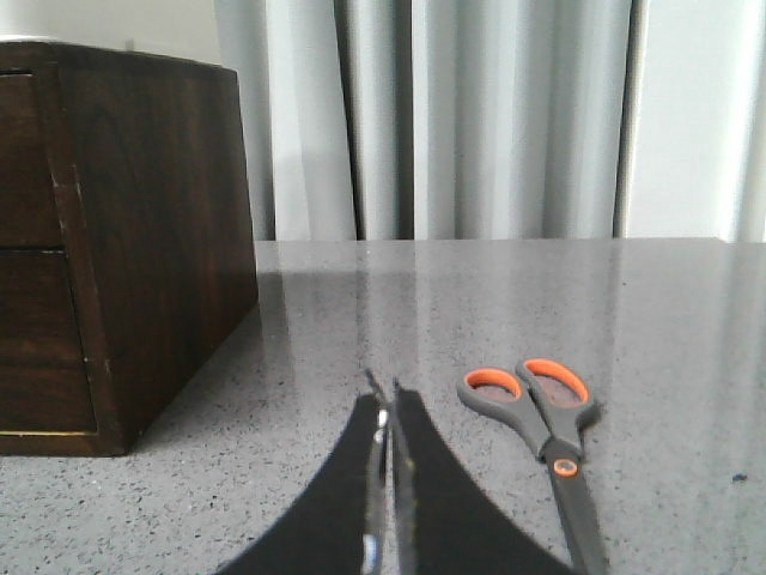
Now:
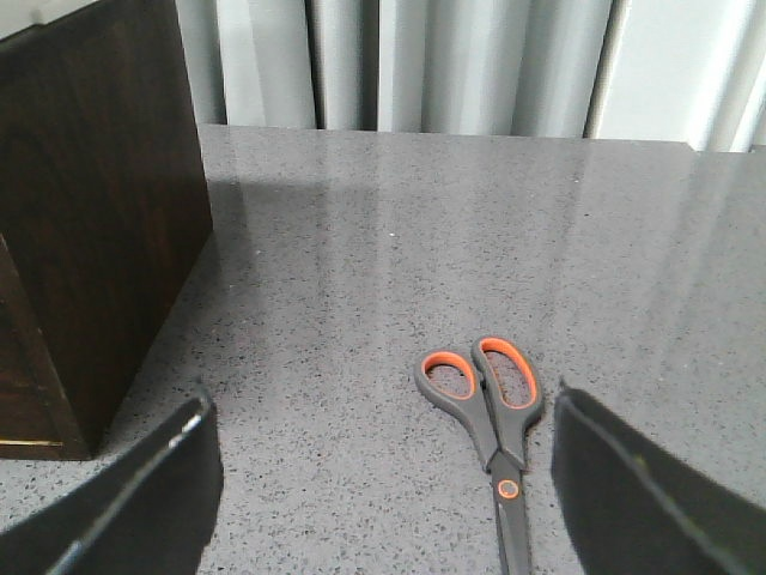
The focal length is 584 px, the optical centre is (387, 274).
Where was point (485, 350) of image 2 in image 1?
[530, 369]
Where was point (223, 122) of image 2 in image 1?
[272, 239]
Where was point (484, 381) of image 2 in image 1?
[530, 389]
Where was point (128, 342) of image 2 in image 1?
[172, 356]
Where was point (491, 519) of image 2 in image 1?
[549, 498]
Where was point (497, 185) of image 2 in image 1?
[531, 268]
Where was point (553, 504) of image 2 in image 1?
[618, 487]
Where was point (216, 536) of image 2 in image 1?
[249, 513]
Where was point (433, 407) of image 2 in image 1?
[478, 415]
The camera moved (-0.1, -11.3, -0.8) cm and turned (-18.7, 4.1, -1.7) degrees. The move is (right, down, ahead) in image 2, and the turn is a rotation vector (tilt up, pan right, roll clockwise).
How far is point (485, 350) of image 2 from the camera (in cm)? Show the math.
Same point in image 1: (530, 369)
Lens distortion: small
Corrected for the turn = (530, 369) rotated by (18.7, -4.1, 1.7) degrees = (486, 180)
Shift in y = 180 − 350 = -170 px
Pixels from centre = 180 − 274 = -94 px
Depth = (focal length × move down − pixels from centre × move ahead) / shift = (584 × (-11.3) − (-94) × (-0.8)) / (-170) = (-6599.2 − 75.2) / (-170) = -6674.4 / (-170) = 39.3 cm
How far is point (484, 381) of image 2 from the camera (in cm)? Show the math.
Same point in image 1: (530, 389)
Lens distortion: small
Corrected for the turn = (530, 389) rotated by (18.7, -4.1, 1.7) degrees = (484, 200)
Shift in y = 200 − 381 = -181 px
Pixels from centre = 200 − 274 = -74 px
Depth = (focal length × move down − pixels from centre × move ahead) / shift = (584 × (-11.3) − (-74) × (-0.8)) / (-181) = (-6599.2 − 59.2) / (-181) = -6658.4 / (-181) = 36.8 cm
